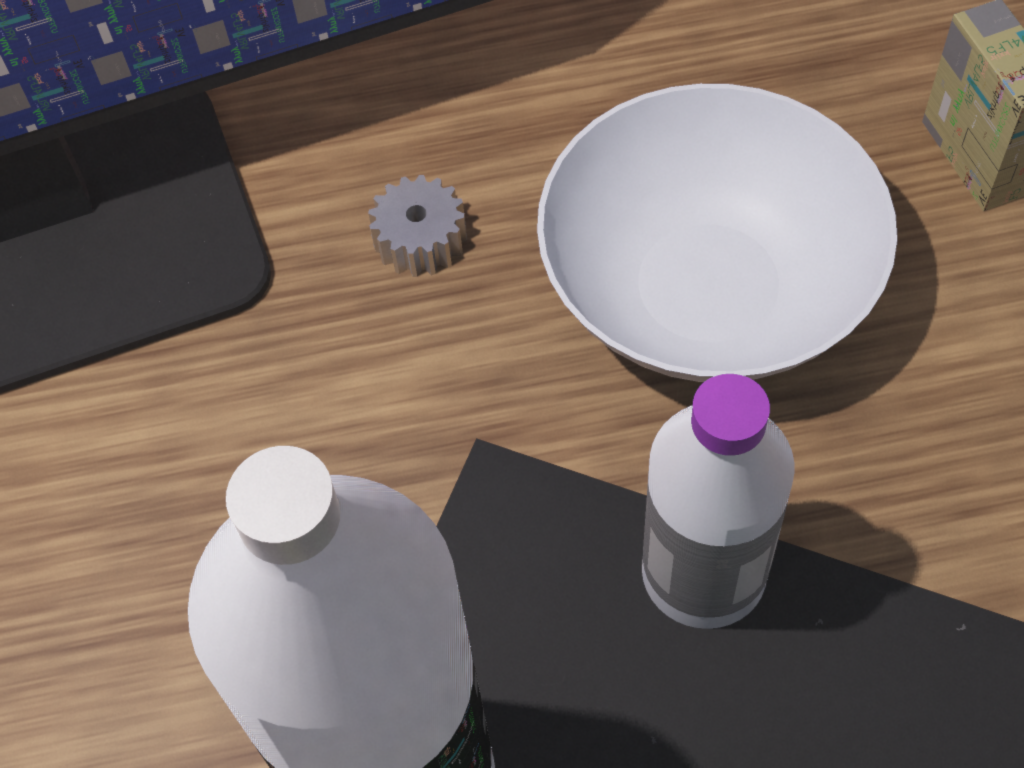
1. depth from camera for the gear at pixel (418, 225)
Roughly 32.5in.
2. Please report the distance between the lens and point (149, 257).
I'd say 33.0in.
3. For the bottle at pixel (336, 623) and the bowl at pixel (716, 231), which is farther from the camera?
The bowl is the farther one.
